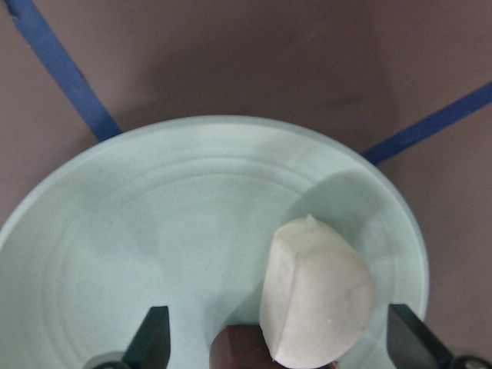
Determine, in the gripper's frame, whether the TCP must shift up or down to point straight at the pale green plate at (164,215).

up

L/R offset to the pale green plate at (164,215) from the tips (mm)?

50 millimetres left

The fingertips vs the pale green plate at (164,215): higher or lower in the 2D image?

lower

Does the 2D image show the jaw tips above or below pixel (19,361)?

above

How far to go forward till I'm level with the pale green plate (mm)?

5 millimetres

